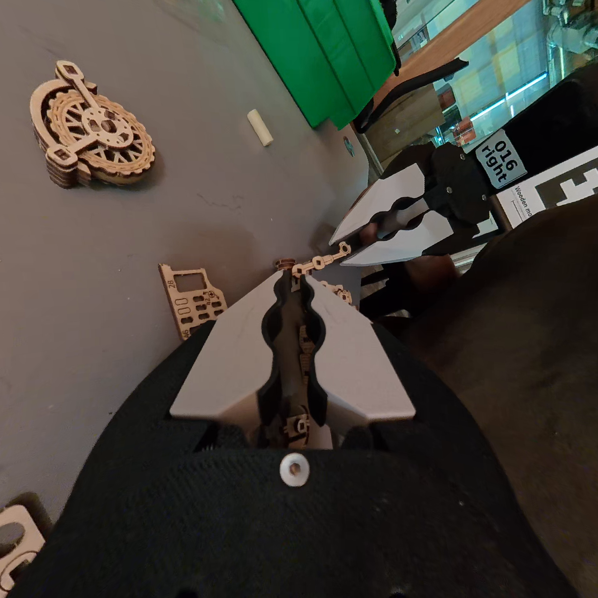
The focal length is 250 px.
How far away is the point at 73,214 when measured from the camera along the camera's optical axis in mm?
97

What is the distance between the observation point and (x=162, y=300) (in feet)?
0.373

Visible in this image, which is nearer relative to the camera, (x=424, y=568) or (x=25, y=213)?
(x=424, y=568)

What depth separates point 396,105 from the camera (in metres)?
3.423

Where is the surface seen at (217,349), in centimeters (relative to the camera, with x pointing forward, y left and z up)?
(8.3, 2.7, -1.7)

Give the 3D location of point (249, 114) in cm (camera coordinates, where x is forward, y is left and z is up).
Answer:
(20.0, 3.9, 14.7)

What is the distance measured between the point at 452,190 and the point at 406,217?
1.54 inches

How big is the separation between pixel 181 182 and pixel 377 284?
46.5 cm

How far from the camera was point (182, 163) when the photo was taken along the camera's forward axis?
0.143 metres

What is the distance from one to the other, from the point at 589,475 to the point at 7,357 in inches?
10.84

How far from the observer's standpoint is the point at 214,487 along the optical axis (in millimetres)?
48

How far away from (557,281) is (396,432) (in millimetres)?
242

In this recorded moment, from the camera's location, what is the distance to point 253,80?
9.05 inches

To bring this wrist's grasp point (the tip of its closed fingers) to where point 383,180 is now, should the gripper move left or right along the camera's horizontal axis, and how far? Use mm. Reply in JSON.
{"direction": "right", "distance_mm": 62}

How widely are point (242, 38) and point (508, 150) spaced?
0.836ft

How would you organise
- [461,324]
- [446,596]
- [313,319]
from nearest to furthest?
[446,596] < [313,319] < [461,324]

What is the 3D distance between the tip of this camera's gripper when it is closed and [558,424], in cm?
19.3

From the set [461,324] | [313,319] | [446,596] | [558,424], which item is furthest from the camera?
[461,324]

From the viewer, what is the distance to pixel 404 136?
12.041 feet

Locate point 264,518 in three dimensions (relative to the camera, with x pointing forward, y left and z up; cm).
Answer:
(4.4, 0.6, -3.8)

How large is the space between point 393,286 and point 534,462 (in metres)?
0.273

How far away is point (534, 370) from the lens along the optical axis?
0.186 meters

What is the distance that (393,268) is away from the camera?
38.0cm

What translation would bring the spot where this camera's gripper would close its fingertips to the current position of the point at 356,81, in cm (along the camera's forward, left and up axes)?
(10.4, -5.9, 20.8)

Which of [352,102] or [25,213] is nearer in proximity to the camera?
[25,213]

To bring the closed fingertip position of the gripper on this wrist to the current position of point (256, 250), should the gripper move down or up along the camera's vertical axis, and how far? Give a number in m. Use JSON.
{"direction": "up", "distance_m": 0.019}

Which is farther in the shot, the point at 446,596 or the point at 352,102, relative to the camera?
the point at 352,102
